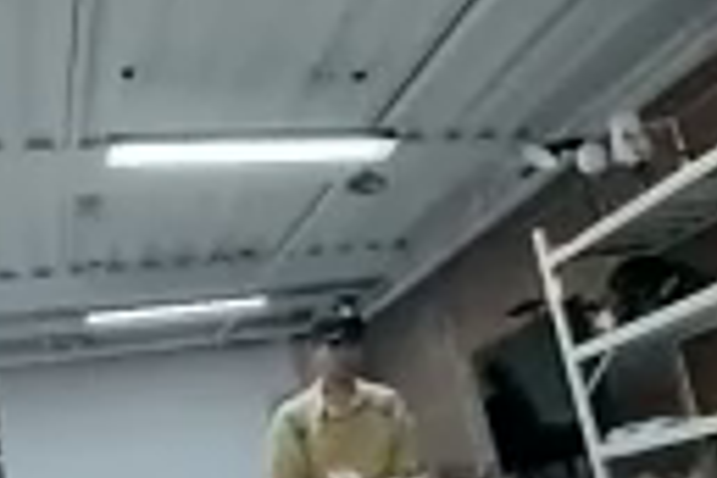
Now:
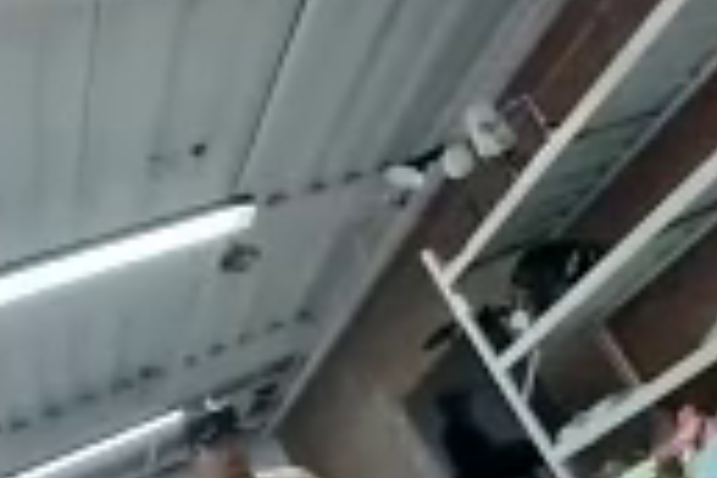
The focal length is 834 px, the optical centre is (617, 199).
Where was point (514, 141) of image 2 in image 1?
[649, 157]
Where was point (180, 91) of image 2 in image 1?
[358, 24]
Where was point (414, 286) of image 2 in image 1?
[514, 253]
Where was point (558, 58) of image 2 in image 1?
[711, 87]
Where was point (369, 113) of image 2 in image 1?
[520, 85]
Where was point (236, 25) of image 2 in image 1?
out of view
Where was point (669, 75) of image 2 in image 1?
out of view
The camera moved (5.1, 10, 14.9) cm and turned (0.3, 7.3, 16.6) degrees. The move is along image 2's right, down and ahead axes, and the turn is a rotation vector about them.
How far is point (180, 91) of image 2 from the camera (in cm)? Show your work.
In image 1: (358, 24)
Lens distortion: too large to triangulate
Depth by eye ≈ 295.4 cm
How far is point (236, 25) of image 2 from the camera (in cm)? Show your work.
In image 1: out of view, so can't triangulate
Depth by eye ≈ 283.9 cm
